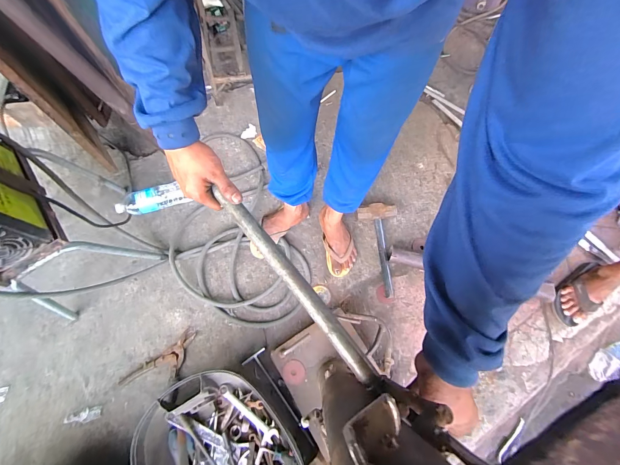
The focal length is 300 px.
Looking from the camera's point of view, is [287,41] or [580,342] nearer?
[287,41]

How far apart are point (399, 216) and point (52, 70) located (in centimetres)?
116.2

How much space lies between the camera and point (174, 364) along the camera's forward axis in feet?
2.726

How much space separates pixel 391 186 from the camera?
110.3 centimetres

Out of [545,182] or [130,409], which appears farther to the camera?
[130,409]

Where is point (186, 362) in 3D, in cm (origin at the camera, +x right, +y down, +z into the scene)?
(-34.6, 36.5, 83.8)

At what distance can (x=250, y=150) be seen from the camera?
1122 mm

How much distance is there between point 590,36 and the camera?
0.145m

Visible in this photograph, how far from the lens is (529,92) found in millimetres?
183

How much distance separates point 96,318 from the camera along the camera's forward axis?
88.4 cm

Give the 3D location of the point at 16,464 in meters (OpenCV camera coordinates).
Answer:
(-0.717, 0.565, 0.732)

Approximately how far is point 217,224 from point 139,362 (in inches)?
18.23

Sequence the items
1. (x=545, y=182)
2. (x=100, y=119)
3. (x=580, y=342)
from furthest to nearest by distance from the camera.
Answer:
(x=100, y=119) > (x=580, y=342) > (x=545, y=182)

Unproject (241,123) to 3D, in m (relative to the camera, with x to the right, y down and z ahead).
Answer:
(-0.268, -0.428, 1.175)

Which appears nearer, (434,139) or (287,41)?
(287,41)

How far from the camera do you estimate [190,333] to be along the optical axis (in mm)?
879

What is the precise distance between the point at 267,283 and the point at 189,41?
70.3 centimetres

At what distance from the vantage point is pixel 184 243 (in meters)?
0.979

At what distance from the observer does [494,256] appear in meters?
0.245

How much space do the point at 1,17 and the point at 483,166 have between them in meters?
1.109

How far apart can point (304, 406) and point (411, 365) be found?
1.082 feet

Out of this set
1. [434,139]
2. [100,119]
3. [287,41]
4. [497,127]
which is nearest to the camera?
[497,127]

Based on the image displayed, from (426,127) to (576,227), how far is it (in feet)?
3.616
